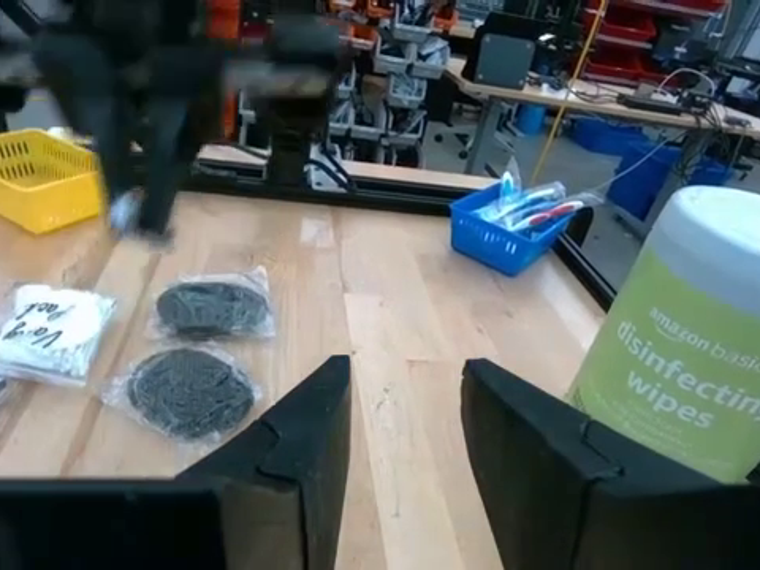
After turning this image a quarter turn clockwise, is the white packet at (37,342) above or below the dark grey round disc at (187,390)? above
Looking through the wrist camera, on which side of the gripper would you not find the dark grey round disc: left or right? right
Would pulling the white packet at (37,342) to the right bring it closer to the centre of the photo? yes
